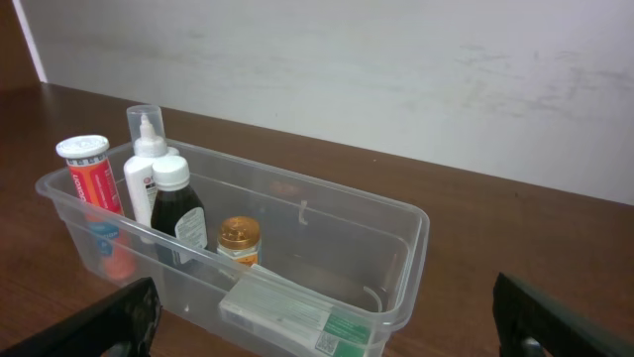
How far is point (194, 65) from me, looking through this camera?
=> The estimated depth of point (194, 65) from the camera is 69.8 cm.
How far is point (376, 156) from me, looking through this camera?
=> The estimated depth of point (376, 156) from the camera is 61.6 cm.
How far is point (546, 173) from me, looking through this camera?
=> The estimated depth of point (546, 173) from the camera is 54.4 cm.
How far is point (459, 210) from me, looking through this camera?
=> The estimated depth of point (459, 210) from the camera is 46.7 cm.
